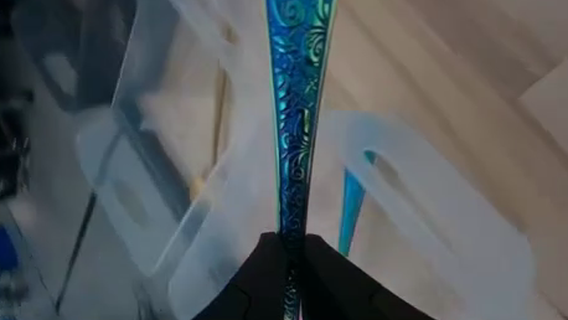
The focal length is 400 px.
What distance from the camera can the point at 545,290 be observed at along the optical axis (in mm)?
192

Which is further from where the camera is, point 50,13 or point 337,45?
point 50,13

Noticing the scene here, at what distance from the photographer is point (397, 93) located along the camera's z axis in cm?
22.2

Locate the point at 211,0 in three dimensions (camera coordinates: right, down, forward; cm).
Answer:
(-5.4, -11.8, 30.3)

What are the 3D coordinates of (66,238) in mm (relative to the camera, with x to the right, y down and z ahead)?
(-1915, 690, 3380)

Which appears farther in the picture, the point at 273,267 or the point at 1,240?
the point at 1,240

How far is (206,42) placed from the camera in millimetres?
317

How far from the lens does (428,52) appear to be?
20.7 cm

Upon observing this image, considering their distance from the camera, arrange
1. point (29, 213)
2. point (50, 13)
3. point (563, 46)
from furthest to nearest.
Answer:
1. point (29, 213)
2. point (50, 13)
3. point (563, 46)

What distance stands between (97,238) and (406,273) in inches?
120.62

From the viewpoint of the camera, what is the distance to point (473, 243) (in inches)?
8.26

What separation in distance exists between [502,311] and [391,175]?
9.0cm

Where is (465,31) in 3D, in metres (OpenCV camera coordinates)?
(0.084, -0.059, 0.194)

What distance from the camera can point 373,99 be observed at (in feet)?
0.762

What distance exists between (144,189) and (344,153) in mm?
192

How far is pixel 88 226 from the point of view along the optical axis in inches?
115.63

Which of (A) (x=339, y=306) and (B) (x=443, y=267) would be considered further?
(B) (x=443, y=267)

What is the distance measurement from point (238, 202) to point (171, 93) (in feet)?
0.392

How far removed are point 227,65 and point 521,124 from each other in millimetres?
198

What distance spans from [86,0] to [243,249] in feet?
0.953

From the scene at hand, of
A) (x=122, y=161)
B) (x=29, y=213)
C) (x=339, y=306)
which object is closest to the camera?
(x=339, y=306)

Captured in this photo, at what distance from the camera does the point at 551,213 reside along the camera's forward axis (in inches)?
7.28

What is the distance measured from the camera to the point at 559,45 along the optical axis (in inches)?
6.78
